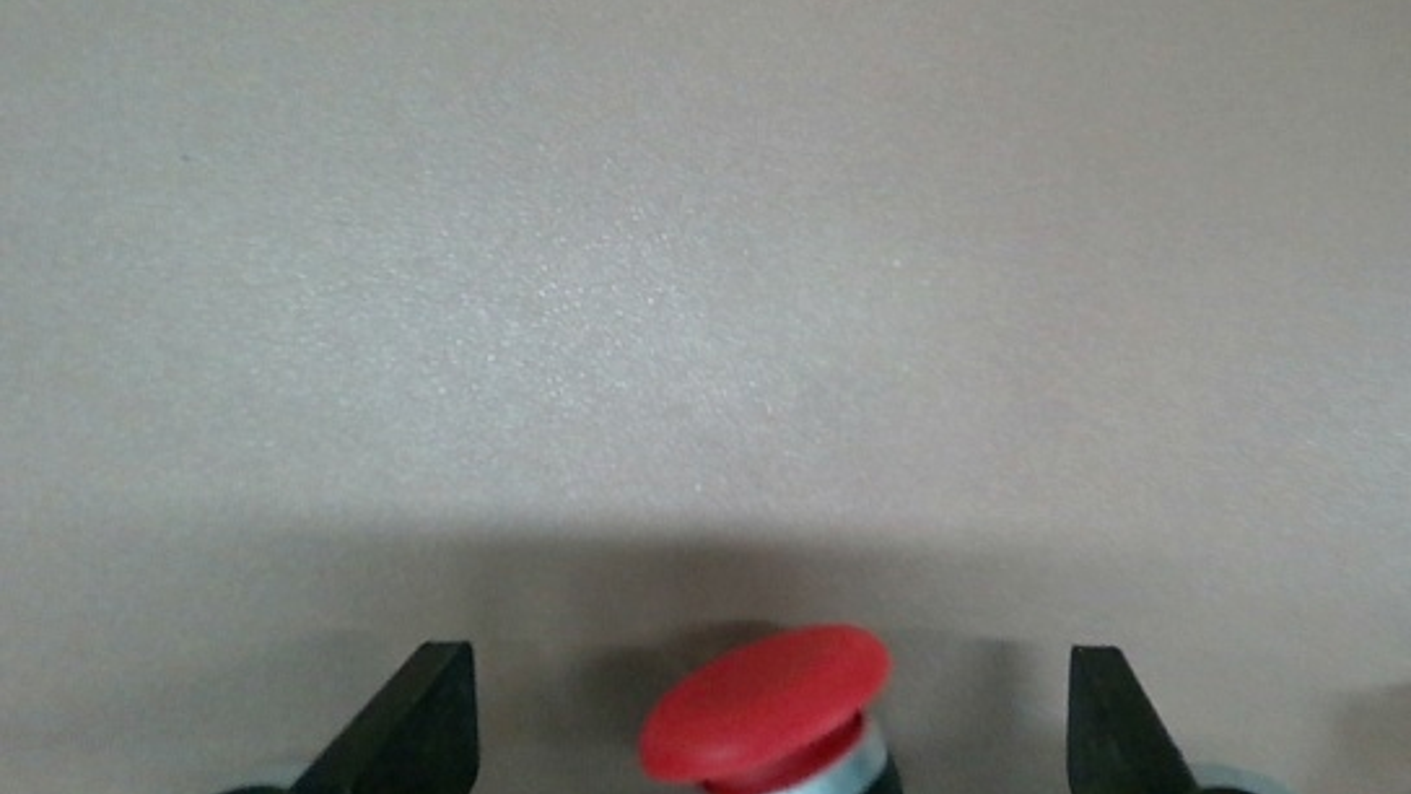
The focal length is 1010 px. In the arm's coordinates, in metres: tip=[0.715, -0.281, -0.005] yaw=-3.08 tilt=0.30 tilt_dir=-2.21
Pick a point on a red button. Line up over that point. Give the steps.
Red button: pixel (758, 720)
Where the gripper would land: (774, 669)
Error right in the image ≈ -0.005 m
Error up in the image ≈ -0.002 m
Image right, in the arm's axes = (cos(yaw), sin(yaw)) = (cos(-3.08), sin(-3.08)) = (-0.998, -0.062)
Image up, in the arm's axes = (-sin(yaw), cos(yaw)) = (0.062, -0.998)
Move = error right × image right + error up × image up = -0.005 × (-0.998, -0.062) + (-0.002) × (0.062, -0.998) = (0.005, 0.002) m
Target = tip + move = (0.715, -0.281) + (0.005, 0.002) = (0.720, -0.279) m
Distance to move = √(0.005² + 0.002²) = 0.005 m
Lined up before moving (within 0.02 m)? 0.005 < 0.02, so yes
